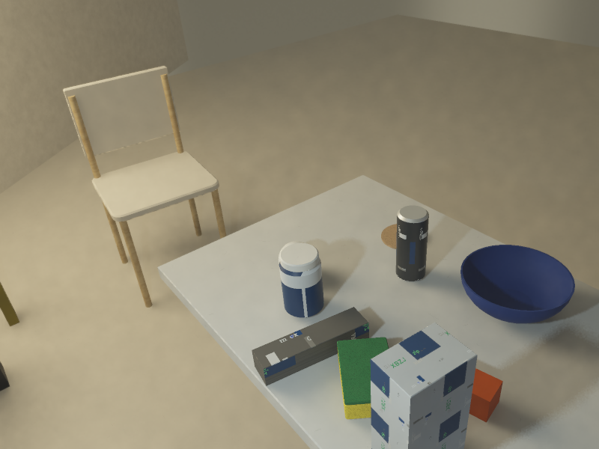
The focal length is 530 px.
The bowl at (517, 283) appears at a camera distance of 913 mm.
The camera is separated from the can at (412, 242) by 899 mm.
The distance between the lens and the box at (308, 345) is 790 mm.
The surface at (598, 230) has a depth from the camera of 2436 mm.
The estimated depth of the surface at (123, 265) from the camera is 2508 mm.
The camera depth at the jar at (301, 280) is 843 mm.
Relative to the camera, the surface at (359, 354) sits at a depth of 768 mm.
